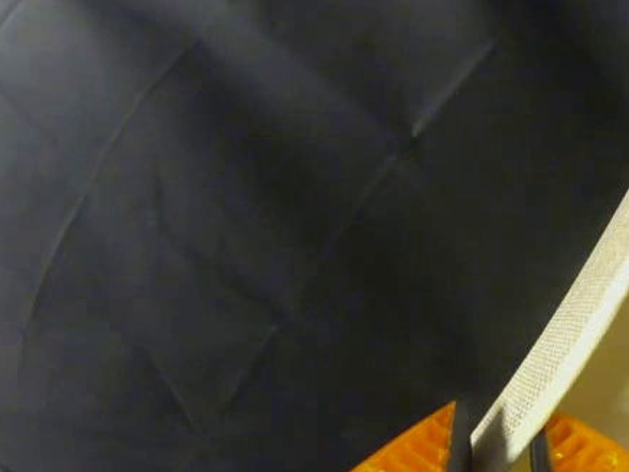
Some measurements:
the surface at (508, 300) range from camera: 73.1cm
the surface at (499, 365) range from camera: 75.3cm
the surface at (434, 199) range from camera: 70.5cm
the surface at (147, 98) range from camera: 69.3cm
